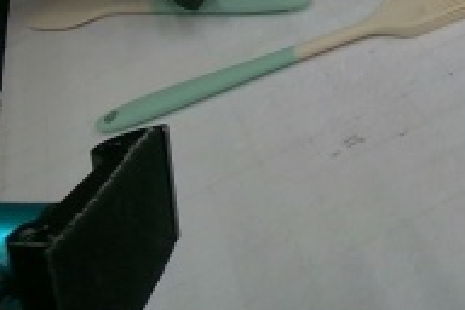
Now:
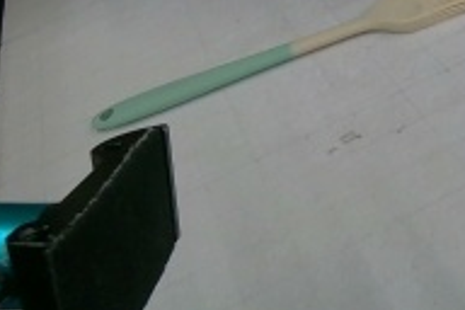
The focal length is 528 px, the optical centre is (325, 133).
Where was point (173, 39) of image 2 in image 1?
[176, 42]
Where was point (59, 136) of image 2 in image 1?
[63, 138]
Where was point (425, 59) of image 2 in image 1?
[428, 63]
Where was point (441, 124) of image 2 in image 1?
[445, 128]
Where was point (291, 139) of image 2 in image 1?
[295, 142]
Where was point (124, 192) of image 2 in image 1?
on the gripper
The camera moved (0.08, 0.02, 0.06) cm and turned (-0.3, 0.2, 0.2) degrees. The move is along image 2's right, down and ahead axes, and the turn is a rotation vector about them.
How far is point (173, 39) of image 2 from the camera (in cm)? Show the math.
Same point in image 1: (176, 42)
Lens distortion: small
Corrected for the turn = (176, 42) rotated by (0.3, -0.2, -0.2) degrees = (174, 40)
Disparity in x = 174 - 173 = 1 px, too small to triangulate
Estimated depth ≈ 30.4 cm
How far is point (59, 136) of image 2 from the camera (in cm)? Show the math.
Same point in image 1: (63, 138)
Lens distortion: small
Corrected for the turn = (63, 138) rotated by (0.3, -0.2, -0.2) degrees = (61, 136)
Disparity in x = 61 - 59 = 2 px, too small to triangulate
Estimated depth ≈ 26.8 cm
